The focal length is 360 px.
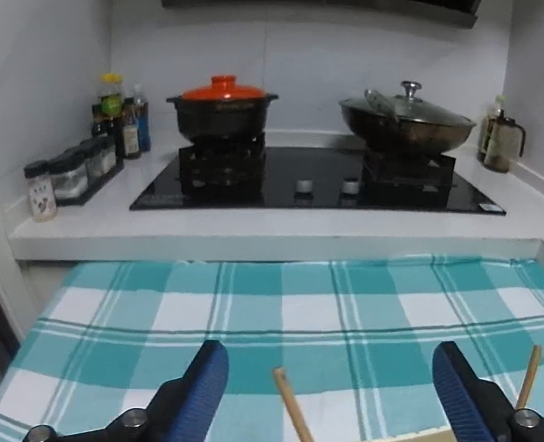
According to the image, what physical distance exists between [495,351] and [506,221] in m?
0.333

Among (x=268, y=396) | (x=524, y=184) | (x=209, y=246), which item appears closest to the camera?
(x=268, y=396)

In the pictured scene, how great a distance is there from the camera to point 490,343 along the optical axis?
0.378 meters

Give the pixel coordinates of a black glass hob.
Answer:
(320, 187)

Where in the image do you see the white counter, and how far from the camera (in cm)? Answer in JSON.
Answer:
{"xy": [274, 233], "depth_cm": 54.2}

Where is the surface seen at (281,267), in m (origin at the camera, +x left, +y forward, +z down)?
(-0.014, 0.547, 0.071)

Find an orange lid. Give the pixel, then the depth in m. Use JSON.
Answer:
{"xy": [223, 93], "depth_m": 0.701}

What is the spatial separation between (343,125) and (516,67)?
0.598 metres

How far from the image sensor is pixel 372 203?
2.077ft

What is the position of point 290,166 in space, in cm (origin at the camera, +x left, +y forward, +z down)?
(-4.1, 82.6, -12.8)

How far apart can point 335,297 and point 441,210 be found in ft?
0.982

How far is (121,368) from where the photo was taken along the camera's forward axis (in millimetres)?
365

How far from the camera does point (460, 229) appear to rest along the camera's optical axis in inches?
21.99

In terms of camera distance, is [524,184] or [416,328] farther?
[524,184]

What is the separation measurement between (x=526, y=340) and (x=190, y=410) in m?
0.477

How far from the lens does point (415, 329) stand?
1.359 feet

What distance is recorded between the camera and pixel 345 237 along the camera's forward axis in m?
0.537

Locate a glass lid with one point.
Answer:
(431, 109)

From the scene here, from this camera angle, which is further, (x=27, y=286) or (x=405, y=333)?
(x=27, y=286)

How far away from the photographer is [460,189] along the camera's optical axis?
71.9cm

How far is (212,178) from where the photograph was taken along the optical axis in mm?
726
